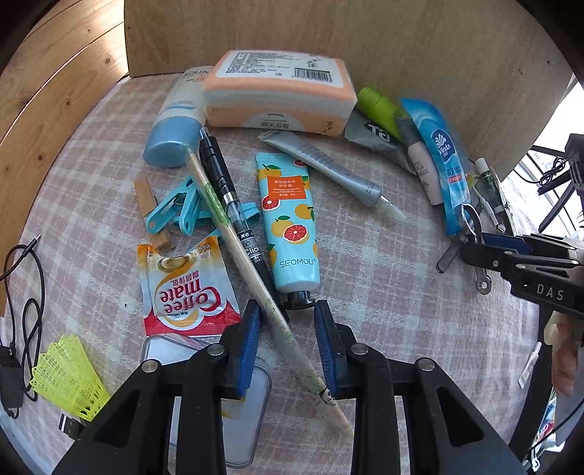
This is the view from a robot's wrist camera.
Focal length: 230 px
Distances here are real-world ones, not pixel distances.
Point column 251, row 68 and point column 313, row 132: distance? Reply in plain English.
Approximately 72 mm.
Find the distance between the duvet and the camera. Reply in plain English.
I don't see the duvet anywhere in the frame.
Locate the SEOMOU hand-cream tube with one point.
column 289, row 219
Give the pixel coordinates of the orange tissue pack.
column 277, row 91
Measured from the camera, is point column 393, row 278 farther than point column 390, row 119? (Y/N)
N.
